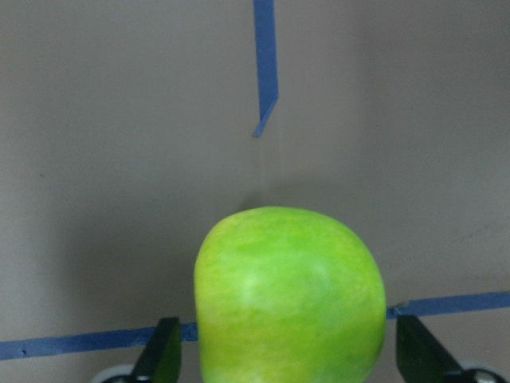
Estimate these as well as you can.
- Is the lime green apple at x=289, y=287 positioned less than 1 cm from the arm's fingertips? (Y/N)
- N
